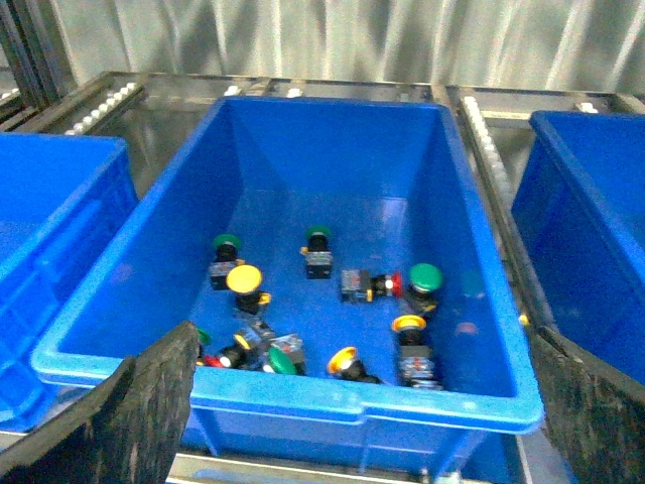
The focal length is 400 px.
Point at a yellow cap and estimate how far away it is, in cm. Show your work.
Position in the image: (245, 277)
Edges: (229, 286), (259, 271)
Span in pixels = √((259 - 229)² + (286 - 271)²) = 34 px
Actual span ≈ 4.0 cm
Distance = focal length × actual span / span in pixels = 400 × 4.0 / 34 = 47.1 cm
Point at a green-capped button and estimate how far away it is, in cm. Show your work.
Position in the image: (426, 277)
Edges: (410, 277), (442, 277)
Span in pixels = 442 - 410 = 32 px
Actual span ≈ 3.8 cm
Distance = focal length × actual span / span in pixels = 400 × 3.8 / 32 = 47.5 cm
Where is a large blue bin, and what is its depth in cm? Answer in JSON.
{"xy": [269, 197], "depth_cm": 72.1}
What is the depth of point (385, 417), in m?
0.259
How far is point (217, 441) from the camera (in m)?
0.350
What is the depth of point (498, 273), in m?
0.345
